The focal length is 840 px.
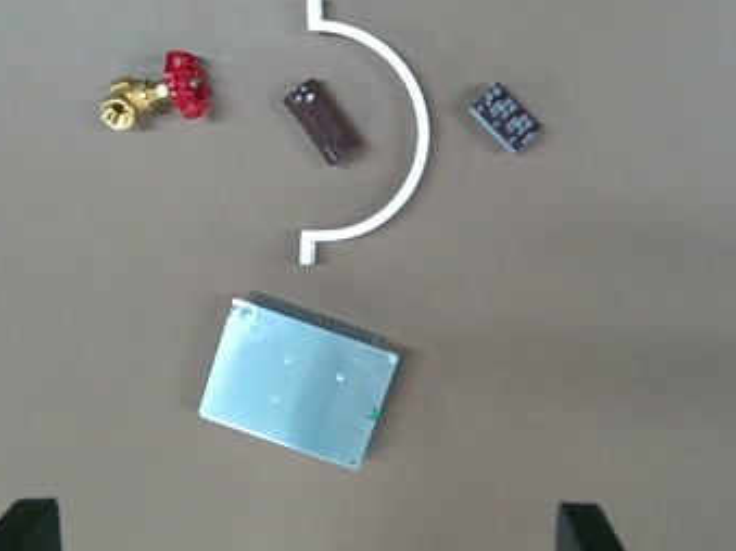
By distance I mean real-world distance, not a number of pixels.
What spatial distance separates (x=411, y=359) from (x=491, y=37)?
0.252 metres

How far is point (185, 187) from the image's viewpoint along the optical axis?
0.647 metres

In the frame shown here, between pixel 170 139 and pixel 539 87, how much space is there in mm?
281

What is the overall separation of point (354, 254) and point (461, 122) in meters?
0.129

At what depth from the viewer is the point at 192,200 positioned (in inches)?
25.54

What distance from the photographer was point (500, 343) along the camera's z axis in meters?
0.657

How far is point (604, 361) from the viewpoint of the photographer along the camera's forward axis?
2.149ft

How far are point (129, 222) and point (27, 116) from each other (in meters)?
0.114

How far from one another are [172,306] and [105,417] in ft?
0.363

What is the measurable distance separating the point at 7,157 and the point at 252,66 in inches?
8.17

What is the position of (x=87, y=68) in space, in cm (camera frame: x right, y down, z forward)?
(-21.4, -15.9, 63.3)

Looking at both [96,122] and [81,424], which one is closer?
[96,122]

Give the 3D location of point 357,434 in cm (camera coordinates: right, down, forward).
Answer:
(-0.8, 12.0, 64.3)

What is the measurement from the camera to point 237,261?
656 mm

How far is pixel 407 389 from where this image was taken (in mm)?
669

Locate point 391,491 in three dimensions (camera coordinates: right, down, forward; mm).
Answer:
(19, 173, 686)

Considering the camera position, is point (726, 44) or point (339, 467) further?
point (339, 467)

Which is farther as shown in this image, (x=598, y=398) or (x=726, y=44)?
(x=598, y=398)

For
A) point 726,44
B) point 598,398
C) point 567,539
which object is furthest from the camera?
point 598,398

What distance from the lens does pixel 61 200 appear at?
0.655 metres

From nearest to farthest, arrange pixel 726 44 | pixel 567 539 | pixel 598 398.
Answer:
pixel 567 539
pixel 726 44
pixel 598 398

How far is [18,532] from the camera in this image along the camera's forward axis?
5.38 inches

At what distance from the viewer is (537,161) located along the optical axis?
627mm
